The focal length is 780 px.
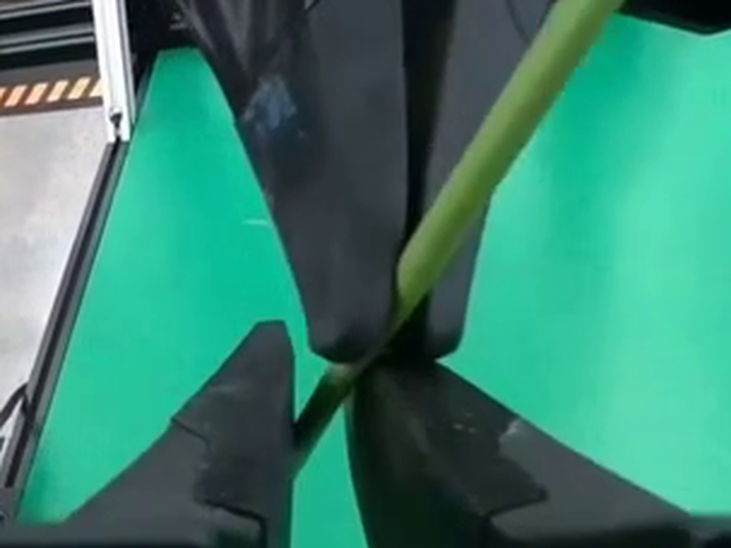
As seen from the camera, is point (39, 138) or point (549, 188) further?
point (39, 138)

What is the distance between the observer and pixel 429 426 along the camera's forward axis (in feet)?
0.255

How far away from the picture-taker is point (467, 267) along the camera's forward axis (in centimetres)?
9.7

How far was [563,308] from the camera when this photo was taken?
47.2 centimetres

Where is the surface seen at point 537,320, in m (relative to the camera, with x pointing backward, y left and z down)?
(-0.470, -0.094, 0.026)

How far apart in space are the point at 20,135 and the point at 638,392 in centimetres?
204.4

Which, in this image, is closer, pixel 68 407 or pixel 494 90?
pixel 494 90

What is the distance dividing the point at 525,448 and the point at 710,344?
40.8 centimetres

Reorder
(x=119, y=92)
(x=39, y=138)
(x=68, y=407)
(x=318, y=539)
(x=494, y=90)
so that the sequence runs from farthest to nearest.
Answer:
1. (x=39, y=138)
2. (x=119, y=92)
3. (x=68, y=407)
4. (x=318, y=539)
5. (x=494, y=90)

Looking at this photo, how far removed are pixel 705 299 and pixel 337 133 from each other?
16.26 inches

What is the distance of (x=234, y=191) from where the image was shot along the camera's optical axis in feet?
1.849

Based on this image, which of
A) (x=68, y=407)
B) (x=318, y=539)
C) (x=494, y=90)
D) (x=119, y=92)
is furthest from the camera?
(x=119, y=92)

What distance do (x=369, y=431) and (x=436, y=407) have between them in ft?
0.040

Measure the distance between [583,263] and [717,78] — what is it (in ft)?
0.580

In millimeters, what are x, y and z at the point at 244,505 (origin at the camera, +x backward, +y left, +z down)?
(-61, 10, 18)

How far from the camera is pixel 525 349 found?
460 millimetres

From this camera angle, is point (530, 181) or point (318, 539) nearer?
point (318, 539)

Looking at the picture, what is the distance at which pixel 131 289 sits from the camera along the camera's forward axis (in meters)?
0.522

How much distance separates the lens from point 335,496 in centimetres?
42.3

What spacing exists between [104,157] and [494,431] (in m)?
0.580

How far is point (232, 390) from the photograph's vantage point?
0.268ft

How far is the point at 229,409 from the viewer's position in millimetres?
77

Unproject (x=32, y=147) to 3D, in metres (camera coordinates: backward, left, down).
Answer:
(-2.050, 0.924, -0.350)
